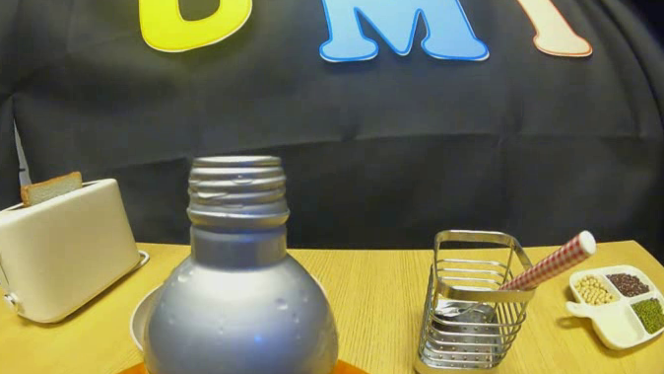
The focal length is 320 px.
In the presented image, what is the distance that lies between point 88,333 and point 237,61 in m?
0.545

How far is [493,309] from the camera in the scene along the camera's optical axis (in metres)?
0.242

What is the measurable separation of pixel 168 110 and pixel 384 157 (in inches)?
16.34

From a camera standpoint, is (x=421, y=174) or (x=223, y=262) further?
(x=421, y=174)

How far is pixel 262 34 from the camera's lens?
1.715 feet

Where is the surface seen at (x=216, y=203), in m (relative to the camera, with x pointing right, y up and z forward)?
(-0.030, -0.005, 0.079)

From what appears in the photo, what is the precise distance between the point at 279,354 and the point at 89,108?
0.778 metres

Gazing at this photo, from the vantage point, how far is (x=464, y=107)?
1.666 ft

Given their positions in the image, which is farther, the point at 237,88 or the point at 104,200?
the point at 237,88

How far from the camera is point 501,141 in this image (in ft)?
1.662

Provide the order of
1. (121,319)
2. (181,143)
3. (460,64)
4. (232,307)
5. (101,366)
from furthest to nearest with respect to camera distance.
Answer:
(181,143) → (460,64) → (121,319) → (101,366) → (232,307)

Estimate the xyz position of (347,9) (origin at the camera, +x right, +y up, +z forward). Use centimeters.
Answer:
(5.3, 36.4, 50.0)

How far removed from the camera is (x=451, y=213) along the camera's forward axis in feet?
1.768

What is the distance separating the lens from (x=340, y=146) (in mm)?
541

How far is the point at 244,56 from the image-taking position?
1.747 ft

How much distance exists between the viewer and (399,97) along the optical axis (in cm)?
51.8

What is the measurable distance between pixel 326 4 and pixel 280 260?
57.7cm

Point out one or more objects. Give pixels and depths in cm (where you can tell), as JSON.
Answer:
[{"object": "little white dish", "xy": [617, 303]}, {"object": "shiny wire basket", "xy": [475, 308]}, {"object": "pale cup", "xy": [141, 320]}, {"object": "silver bottle", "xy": [238, 337], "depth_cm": 7.0}, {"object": "white toaster", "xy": [61, 254], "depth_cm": 28.7}]
